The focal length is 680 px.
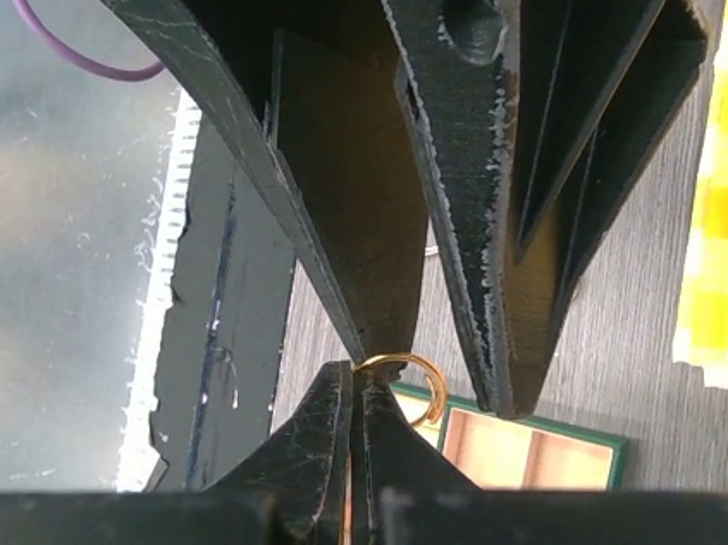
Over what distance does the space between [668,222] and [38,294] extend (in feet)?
1.587

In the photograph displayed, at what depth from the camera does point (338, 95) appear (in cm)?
12.9

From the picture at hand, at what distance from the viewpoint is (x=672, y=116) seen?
124mm

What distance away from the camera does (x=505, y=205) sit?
0.334 feet

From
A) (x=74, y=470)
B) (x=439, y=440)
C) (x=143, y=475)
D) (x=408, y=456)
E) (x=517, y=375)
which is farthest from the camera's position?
(x=74, y=470)

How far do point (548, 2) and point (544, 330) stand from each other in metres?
0.058

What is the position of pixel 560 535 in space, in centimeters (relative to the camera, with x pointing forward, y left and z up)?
(3.3, -1.0, -1.3)

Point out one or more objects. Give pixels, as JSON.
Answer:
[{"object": "small gold ring", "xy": [410, 382]}]

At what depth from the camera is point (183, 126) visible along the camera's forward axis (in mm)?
504

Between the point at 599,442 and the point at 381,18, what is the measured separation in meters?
0.240

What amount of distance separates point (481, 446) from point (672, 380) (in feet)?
0.329

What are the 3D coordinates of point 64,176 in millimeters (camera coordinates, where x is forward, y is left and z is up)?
(567, 251, 80)

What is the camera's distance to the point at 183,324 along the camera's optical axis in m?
0.475

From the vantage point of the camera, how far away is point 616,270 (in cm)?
33.8

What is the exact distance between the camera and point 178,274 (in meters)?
0.485

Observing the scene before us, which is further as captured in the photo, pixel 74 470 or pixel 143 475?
pixel 74 470

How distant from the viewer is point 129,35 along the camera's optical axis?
21.53 inches

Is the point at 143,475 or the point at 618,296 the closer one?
the point at 618,296
